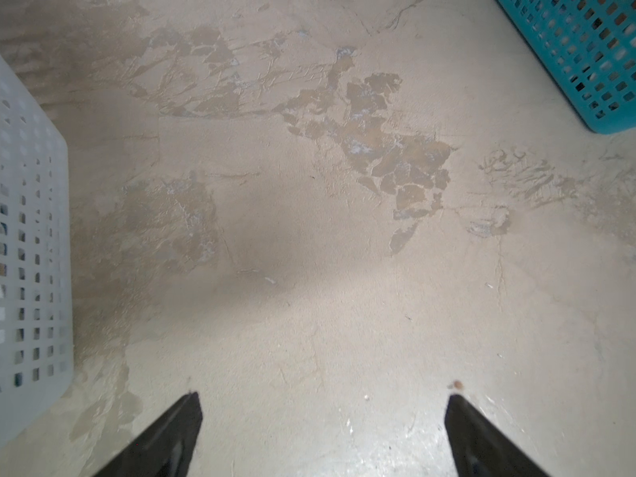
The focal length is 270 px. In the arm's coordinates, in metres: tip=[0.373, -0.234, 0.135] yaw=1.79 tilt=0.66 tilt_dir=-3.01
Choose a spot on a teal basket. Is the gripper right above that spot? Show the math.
Teal basket: pixel (631, 57)
Going straight down, the gripper lands at: (310, 330)
Offset right in the picture ≈ 0.261 m
Offset up in the picture ≈ 0.201 m
Picture right, in the arm's axes = (cos(yaw), sin(yaw)) = (cos(1.79), sin(1.79)) = (-0.217, 0.976)
Picture up, in the arm's axes = (-sin(yaw), cos(yaw)) = (-0.976, -0.217)
Move = offset right × picture right + offset up × picture up = 0.261 × (-0.217, 0.976) + 0.201 × (-0.976, -0.217) = (-0.253, 0.211) m
Target = tip + move = (0.373, -0.234) + (-0.253, 0.211) = (0.120, -0.023) m
Length of the move = √((-0.253)² + 0.211²) = 0.329 m
Lined up (within 0.02 m)? 0.329 ≥ 0.02, so no
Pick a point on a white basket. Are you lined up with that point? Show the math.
White basket: pixel (13, 241)
Going straight down, the gripper lands at: (310, 330)
Offset right in the picture ≈ -0.166 m
Offset up in the picture ≈ 0.055 m
Picture right, in the arm's axes = (cos(yaw), sin(yaw)) = (cos(1.79), sin(1.79)) = (-0.217, 0.976)
Picture up, in the arm's axes = (-sin(yaw), cos(yaw)) = (-0.976, -0.217)
Move = offset right × picture right + offset up × picture up = -0.166 × (-0.217, 0.976) + 0.055 × (-0.976, -0.217) = (-0.018, -0.174) m
Target = tip + move = (0.373, -0.234) + (-0.018, -0.174) = (0.355, -0.408) m
Length of the move = √((-0.018)² + (-0.174)²) = 0.175 m
Lined up (within 0.02 m)? 0.175 ≥ 0.02, so no
